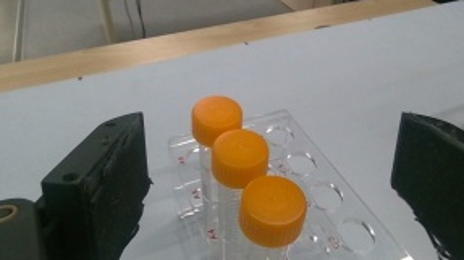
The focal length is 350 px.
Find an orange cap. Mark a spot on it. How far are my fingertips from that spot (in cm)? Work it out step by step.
Where the fingertips would meet: pixel (265, 135), depth: about 11.2 cm
Orange cap: pixel (274, 197), depth: about 11.0 cm
Ahead = object depth - fingertip depth = 11.0 - 11.2 = -0.2 cm
Right of the fingertips: about 0.3 cm
Down from the fingertips: about 1.9 cm
Total distance = sqrt(ahead^2 + right^2 + down^2) = sqrt((-0.2)^2 + 0.3^2 + 1.9^2) = 1.9 cm
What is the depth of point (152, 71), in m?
0.387
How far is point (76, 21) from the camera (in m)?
2.083
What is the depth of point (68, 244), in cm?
6.8
